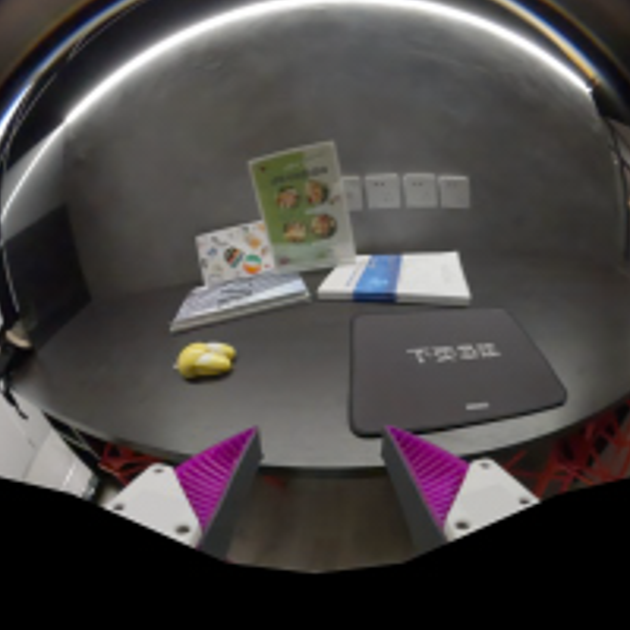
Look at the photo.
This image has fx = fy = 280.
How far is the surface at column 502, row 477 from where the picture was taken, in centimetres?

7.2 centimetres

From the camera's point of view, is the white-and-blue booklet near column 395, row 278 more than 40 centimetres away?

yes

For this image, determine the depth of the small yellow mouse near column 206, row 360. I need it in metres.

0.373 metres

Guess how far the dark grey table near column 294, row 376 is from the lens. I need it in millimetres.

364 millimetres

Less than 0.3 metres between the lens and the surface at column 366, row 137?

no

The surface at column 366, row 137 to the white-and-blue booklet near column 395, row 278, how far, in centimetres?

39.1 centimetres

